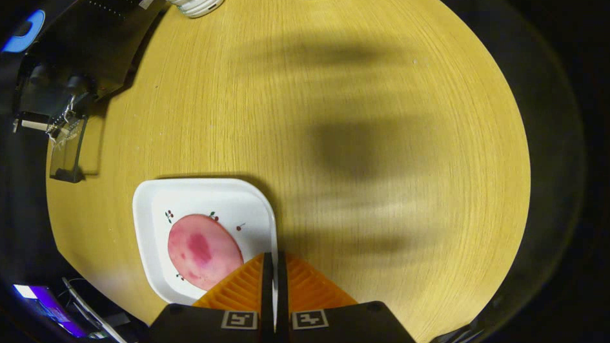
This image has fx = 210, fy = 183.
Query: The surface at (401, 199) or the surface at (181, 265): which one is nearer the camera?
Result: The surface at (401, 199) is closest.
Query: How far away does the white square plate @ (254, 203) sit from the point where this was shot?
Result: Its depth is about 5.9 in.
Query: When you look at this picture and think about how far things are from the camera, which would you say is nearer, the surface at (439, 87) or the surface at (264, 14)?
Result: The closer one is the surface at (439, 87).
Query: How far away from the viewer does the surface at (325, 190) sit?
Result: 5.6 in from the camera.
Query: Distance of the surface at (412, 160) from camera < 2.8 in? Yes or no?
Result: No.
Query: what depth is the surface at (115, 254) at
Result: Maybe 7.9 in.
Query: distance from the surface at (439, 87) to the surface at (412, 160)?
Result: I get 2.8 in.
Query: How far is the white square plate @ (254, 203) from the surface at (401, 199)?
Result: Just about 4.2 in.
